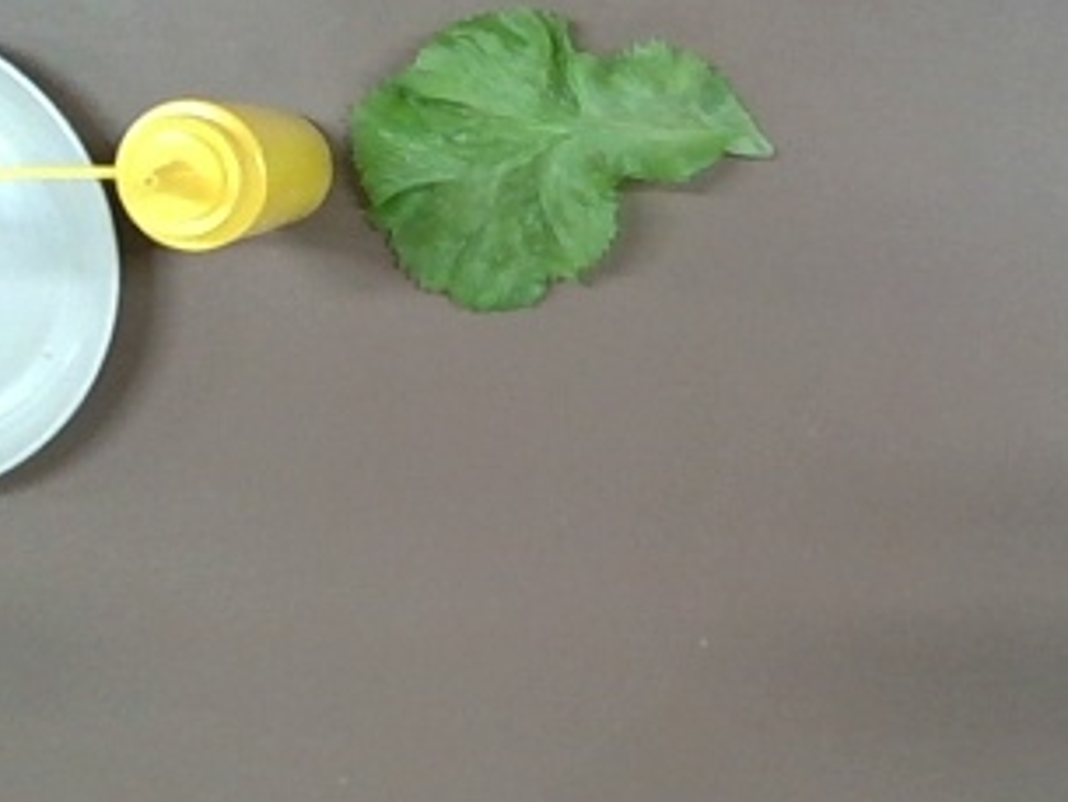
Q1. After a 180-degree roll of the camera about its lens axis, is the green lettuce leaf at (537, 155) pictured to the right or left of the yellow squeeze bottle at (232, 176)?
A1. Left.

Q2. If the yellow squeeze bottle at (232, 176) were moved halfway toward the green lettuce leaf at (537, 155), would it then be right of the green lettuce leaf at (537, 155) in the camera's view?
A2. No.

